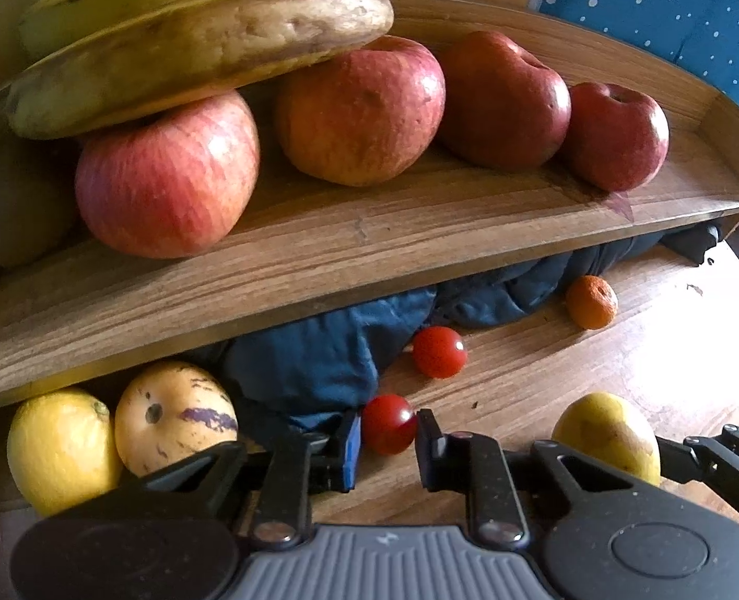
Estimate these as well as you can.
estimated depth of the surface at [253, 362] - 139 millimetres
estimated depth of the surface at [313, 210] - 145 millimetres
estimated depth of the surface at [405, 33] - 150 millimetres
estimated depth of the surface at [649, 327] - 216 millimetres
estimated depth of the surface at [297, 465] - 79 millimetres
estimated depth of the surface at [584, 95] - 154 millimetres
